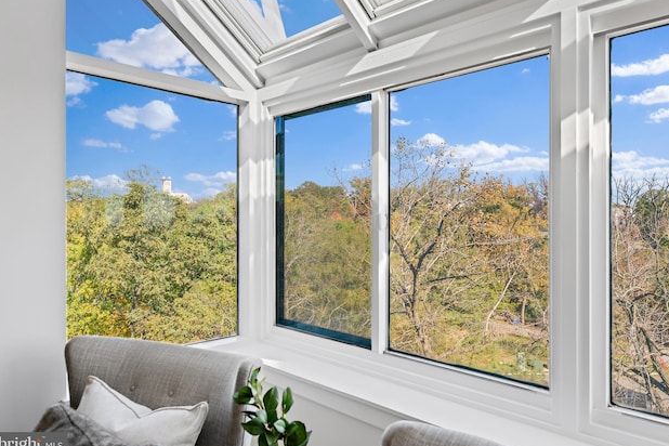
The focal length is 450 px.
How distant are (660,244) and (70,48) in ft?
6.77

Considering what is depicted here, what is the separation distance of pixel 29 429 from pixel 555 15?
2.03 metres

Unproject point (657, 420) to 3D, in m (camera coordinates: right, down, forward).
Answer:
(0.80, 0.49, 1.11)

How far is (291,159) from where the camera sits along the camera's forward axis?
85.0 inches

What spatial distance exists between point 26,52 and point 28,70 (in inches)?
2.3

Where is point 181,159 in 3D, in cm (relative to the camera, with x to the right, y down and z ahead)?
(-69, -29, 206)

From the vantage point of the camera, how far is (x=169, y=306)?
2007mm

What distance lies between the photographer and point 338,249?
1.96 metres

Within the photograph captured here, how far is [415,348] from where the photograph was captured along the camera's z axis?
165 cm

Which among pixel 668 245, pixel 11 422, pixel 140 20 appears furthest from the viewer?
pixel 140 20

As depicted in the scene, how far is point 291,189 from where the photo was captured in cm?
216

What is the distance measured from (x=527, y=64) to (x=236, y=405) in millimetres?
1331

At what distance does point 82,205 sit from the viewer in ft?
5.83

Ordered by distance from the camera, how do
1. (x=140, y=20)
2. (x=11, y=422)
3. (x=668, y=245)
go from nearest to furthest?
1. (x=668, y=245)
2. (x=11, y=422)
3. (x=140, y=20)

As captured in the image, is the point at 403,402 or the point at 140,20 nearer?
the point at 403,402

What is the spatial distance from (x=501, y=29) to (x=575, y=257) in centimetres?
70

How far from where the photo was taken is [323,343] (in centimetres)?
196

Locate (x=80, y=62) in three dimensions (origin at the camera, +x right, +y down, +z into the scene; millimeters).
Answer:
(-960, -608, 1731)

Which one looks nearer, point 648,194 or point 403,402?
point 648,194

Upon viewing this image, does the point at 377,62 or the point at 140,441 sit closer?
the point at 140,441

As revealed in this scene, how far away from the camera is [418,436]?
98 cm

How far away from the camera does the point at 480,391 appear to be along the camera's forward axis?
1433mm

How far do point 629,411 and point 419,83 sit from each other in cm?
119
